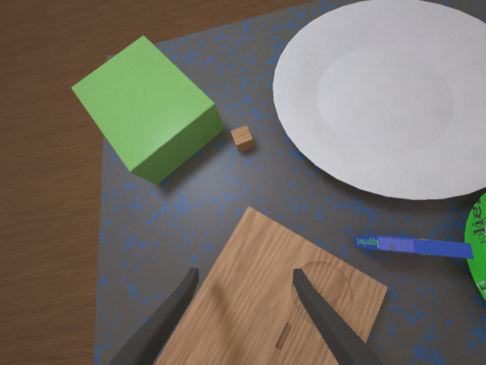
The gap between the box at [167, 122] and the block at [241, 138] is 2 centimeters.
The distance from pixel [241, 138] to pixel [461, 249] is 20 centimeters.
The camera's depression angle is 73 degrees.
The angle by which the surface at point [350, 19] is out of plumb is 65 degrees.
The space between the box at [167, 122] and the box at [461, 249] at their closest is 19 centimeters.
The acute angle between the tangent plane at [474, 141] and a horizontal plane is 25 degrees.
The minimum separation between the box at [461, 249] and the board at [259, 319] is 2 centimeters.
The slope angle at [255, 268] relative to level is 0 degrees.
